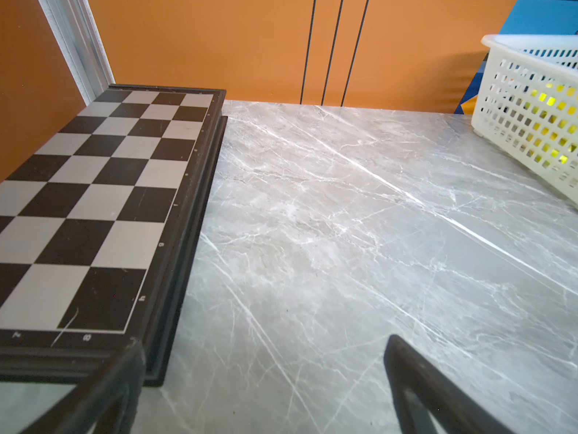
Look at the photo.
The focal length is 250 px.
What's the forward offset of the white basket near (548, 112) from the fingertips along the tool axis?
218 millimetres.
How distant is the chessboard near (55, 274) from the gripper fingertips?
139 millimetres.
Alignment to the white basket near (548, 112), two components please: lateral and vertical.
304 millimetres to the right and 56 millimetres up.
